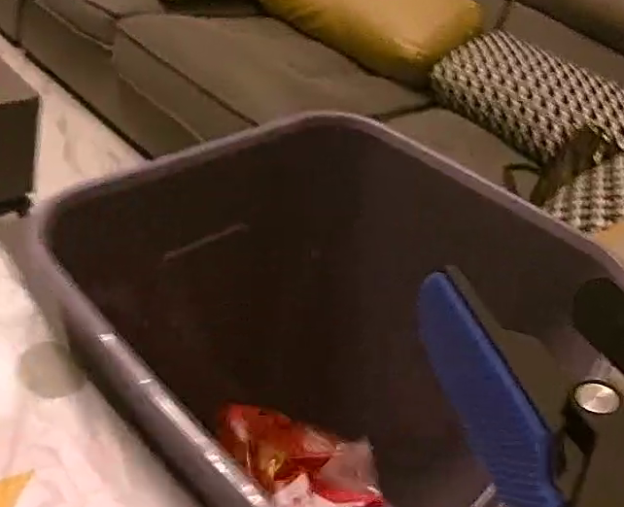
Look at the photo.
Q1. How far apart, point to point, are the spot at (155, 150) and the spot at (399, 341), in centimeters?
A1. Approx. 116.4 cm

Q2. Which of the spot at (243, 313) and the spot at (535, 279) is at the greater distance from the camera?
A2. The spot at (243, 313)

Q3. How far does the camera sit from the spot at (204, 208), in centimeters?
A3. Approx. 32.7 cm

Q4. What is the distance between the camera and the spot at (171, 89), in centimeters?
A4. Approx. 128.5 cm

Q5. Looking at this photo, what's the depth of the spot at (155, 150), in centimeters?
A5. Approx. 142.5 cm

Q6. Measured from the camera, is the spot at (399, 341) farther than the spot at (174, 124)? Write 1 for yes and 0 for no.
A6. 0

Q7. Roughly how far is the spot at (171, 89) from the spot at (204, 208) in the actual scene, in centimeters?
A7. Approx. 105.1 cm

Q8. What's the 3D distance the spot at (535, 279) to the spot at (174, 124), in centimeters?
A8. Approx. 114.6 cm

